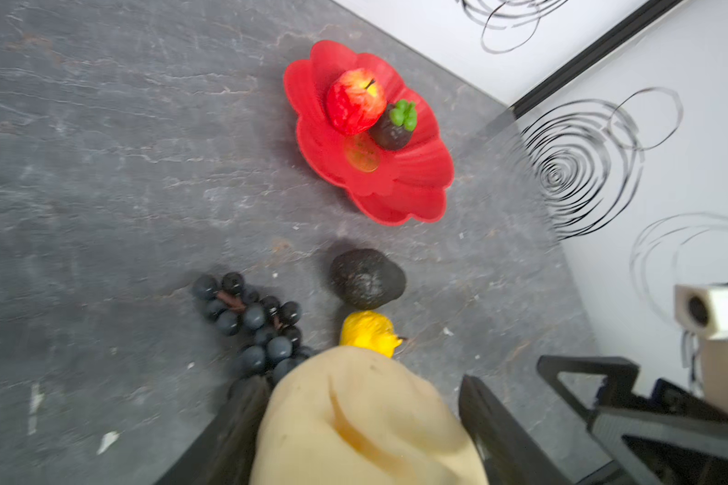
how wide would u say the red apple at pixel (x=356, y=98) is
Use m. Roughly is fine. 0.07 m
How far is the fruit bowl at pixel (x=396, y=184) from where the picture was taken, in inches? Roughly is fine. 17 in
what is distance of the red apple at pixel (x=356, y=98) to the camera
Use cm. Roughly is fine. 37 cm
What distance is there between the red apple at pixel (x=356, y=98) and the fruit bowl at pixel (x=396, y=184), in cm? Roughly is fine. 12 cm
